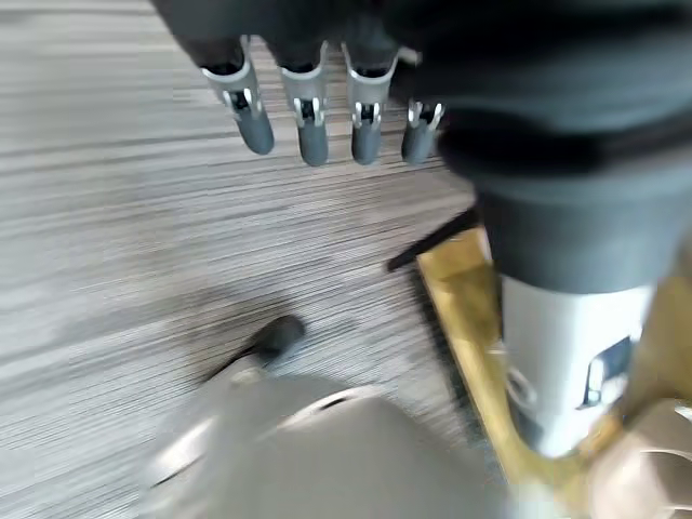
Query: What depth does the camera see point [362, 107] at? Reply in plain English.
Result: Point [362, 107] appears at a camera distance of 14.6 centimeters.
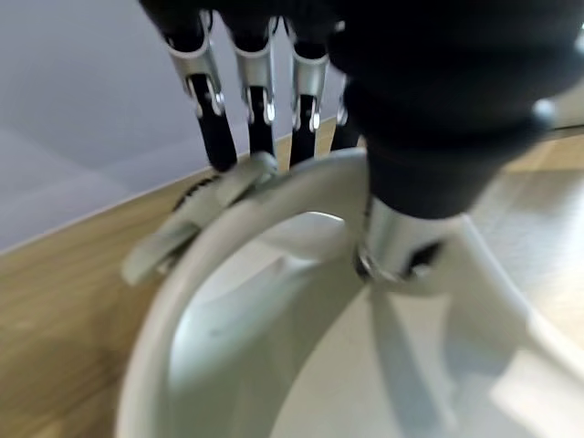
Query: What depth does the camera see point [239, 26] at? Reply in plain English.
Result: Point [239, 26] appears at a camera distance of 8.9 centimeters.
